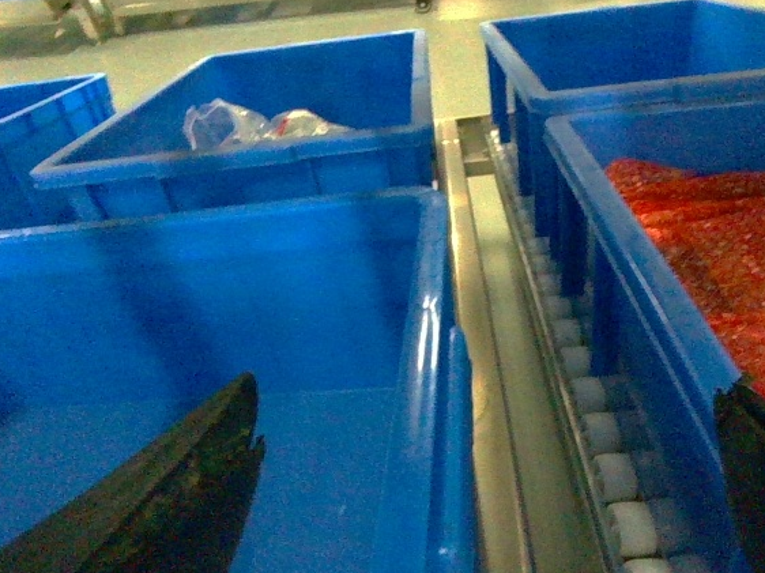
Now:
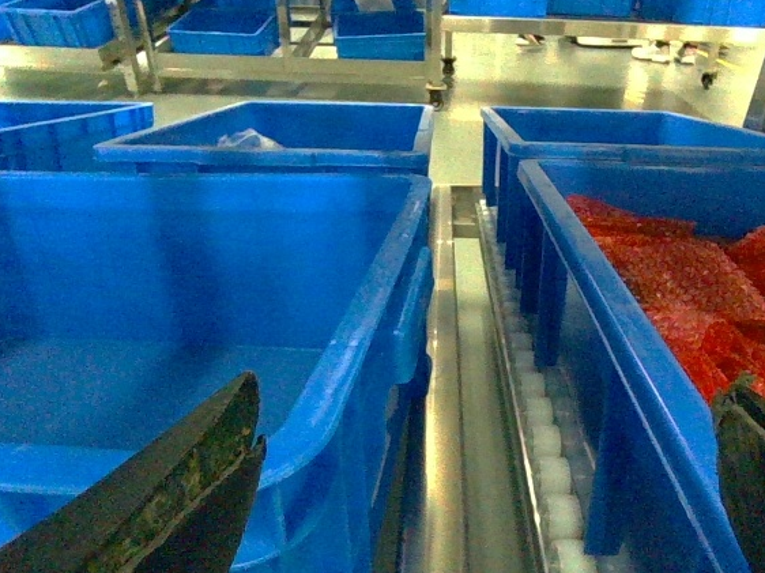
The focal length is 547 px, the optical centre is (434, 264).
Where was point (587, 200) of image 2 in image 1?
[633, 163]
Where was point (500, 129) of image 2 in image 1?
[510, 66]
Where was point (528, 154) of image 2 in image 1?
[554, 109]
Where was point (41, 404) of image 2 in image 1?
[35, 505]
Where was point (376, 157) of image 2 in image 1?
[369, 139]
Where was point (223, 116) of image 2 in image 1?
[185, 84]
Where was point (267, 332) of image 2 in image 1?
[275, 379]
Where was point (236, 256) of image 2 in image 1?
[220, 305]
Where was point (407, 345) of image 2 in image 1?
[459, 547]
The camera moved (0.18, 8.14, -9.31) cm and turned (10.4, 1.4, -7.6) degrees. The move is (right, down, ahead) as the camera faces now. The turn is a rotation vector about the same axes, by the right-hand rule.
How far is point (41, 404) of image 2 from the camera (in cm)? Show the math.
Match in image 1: (35, 505)
Lens distortion: small
Without the rotation = (35, 505) rotated by (-10.4, -1.4, 7.6) degrees = (-65, 576)
Shift in y = 576 - 404 = 172 px
Pixels from centre = 576 - 264 = 312 px
Depth = (focal length * move down - pixels from centre * move ahead) / shift = (547 * 8.14 - 312 * (-9.31)) / 172 = (4452.58 - (-2904.72)) / 172 = 7357.3 / 172 = 42.8 cm
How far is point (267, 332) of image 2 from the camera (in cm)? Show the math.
Match in image 1: (275, 379)
Lens distortion: small
Without the rotation = (275, 379) rotated by (-10.4, -1.4, 7.6) degrees = (230, 464)
Shift in y = 464 - 332 = 132 px
Pixels from centre = 464 - 264 = 200 px
Depth = (focal length * move down - pixels from centre * move ahead) / shift = (547 * 8.14 - 200 * (-9.31)) / 132 = (4452.58 - (-1862)) / 132 = 6314.58 / 132 = 47.8 cm
